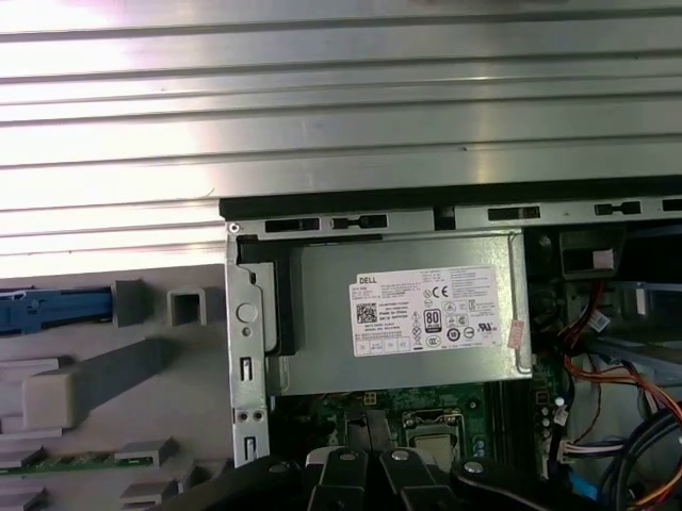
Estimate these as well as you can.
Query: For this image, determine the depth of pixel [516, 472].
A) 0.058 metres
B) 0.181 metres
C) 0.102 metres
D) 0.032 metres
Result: C
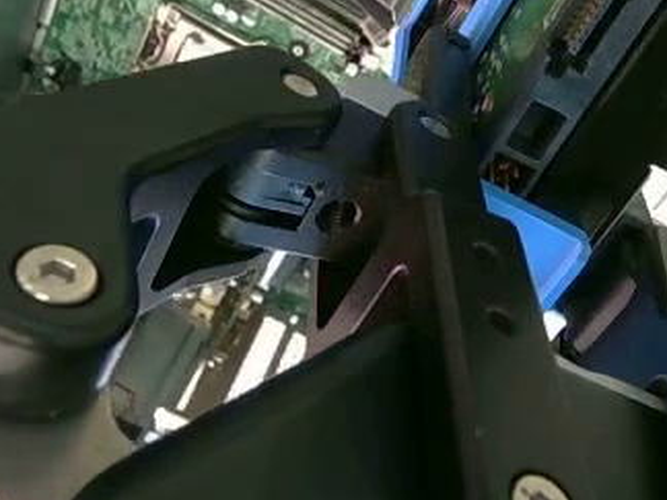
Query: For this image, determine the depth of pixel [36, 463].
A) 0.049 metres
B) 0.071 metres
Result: B
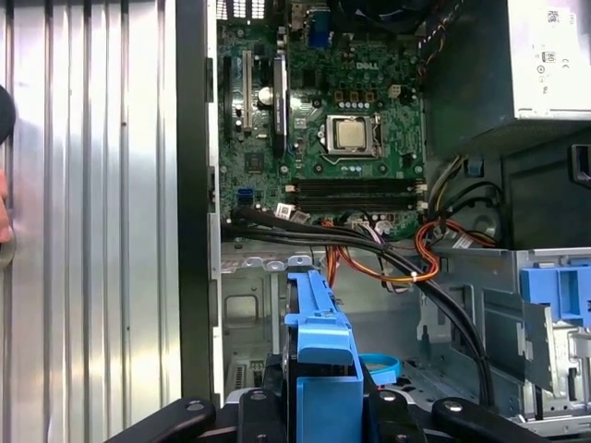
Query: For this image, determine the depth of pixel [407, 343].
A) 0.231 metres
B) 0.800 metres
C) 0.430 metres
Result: C
